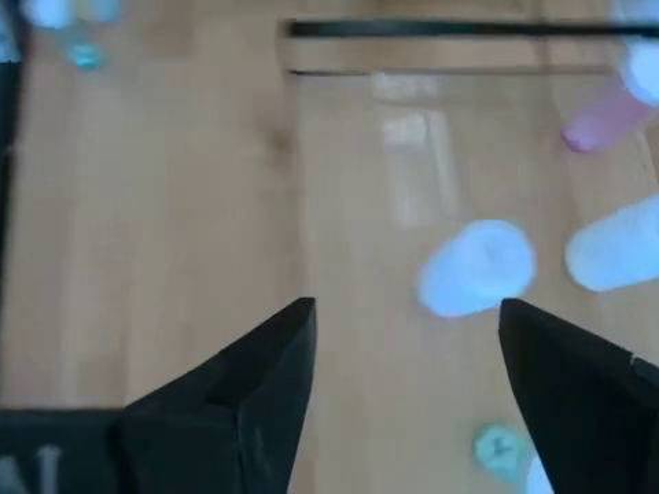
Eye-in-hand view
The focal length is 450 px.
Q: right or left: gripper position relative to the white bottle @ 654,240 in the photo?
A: left
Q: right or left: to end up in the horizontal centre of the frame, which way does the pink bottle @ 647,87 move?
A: left
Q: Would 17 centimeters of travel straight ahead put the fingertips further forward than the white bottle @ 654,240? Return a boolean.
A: True
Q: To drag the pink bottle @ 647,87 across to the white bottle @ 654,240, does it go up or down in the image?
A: down
